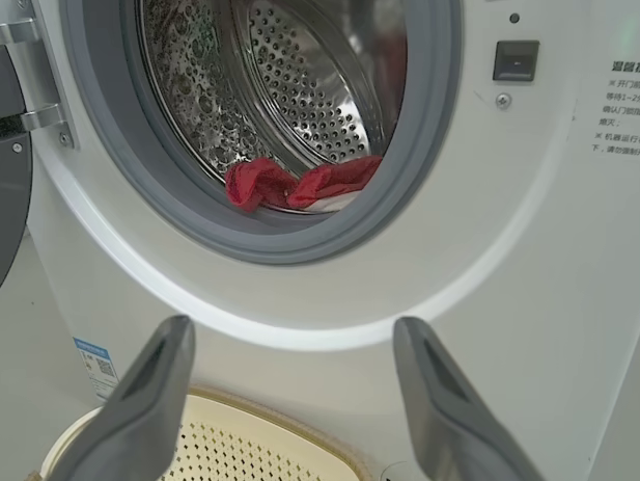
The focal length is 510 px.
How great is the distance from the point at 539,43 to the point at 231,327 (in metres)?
0.319

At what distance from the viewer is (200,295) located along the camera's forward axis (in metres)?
0.483

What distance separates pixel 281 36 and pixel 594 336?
0.579 meters

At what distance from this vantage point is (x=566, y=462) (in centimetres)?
37.7

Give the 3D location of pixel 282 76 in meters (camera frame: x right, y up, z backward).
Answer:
(-0.055, 0.226, -0.751)

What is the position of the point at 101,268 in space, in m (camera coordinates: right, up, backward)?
(-0.227, -0.027, -0.509)

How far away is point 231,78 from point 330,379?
1.598 feet

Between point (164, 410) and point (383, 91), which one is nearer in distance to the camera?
point (164, 410)

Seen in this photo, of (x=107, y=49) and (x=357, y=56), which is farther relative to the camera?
(x=357, y=56)

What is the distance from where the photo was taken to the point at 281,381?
1.524 feet

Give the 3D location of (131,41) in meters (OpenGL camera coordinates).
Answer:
(-0.169, 0.176, -0.470)

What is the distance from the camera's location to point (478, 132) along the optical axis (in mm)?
328

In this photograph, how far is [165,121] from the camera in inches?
20.19

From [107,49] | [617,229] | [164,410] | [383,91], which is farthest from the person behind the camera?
[383,91]

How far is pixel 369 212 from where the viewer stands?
37.4 centimetres

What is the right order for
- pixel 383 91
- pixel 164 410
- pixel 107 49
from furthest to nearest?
pixel 383 91 > pixel 107 49 > pixel 164 410

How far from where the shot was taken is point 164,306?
486 millimetres

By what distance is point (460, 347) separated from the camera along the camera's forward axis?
37.1 centimetres

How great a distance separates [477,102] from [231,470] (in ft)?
1.399

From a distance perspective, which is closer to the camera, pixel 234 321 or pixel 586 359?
pixel 586 359

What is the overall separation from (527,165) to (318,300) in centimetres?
18.7

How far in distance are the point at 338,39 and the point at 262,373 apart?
46.2 cm

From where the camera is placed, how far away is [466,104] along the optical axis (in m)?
0.325
